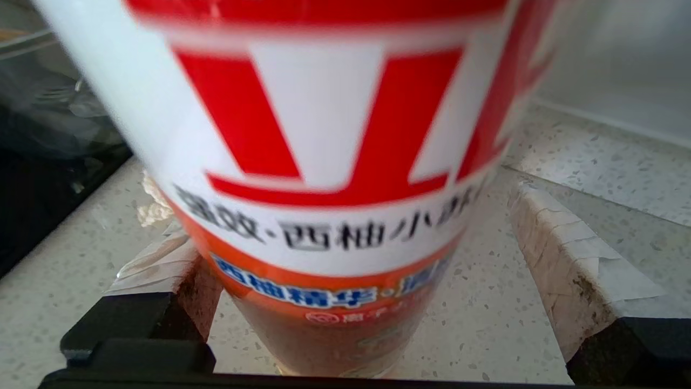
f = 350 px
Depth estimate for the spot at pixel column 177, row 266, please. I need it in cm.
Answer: 8.3 centimeters
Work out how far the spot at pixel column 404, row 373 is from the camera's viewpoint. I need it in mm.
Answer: 163 millimeters
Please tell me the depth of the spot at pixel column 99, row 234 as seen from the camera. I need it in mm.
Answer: 198 millimeters
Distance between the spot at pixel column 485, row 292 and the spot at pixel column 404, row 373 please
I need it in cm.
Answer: 6.0 centimeters
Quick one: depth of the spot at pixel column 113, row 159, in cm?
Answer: 22.8 centimeters
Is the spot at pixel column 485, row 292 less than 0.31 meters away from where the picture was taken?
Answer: yes
